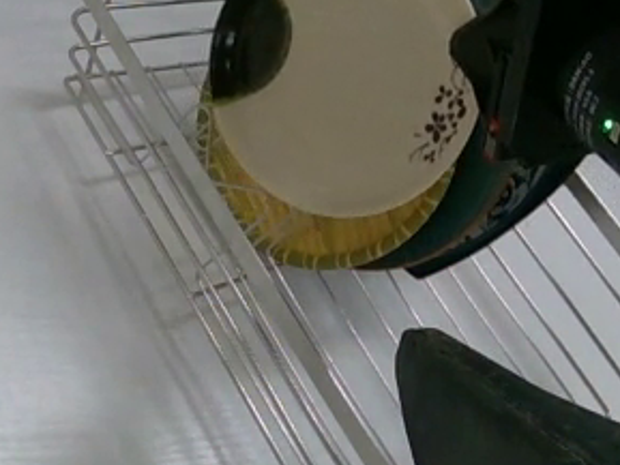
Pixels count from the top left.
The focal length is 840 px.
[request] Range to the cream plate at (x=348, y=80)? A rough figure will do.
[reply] 471 millimeters
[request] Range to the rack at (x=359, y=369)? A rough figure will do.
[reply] 559 millimeters
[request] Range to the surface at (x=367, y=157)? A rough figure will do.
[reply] 471 millimeters
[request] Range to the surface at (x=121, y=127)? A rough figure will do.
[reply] 566 millimeters
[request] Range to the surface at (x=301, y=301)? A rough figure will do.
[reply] 567 millimeters
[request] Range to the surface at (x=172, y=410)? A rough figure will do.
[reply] 468 millimeters
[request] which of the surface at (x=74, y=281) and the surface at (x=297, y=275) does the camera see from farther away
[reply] The surface at (x=297, y=275)
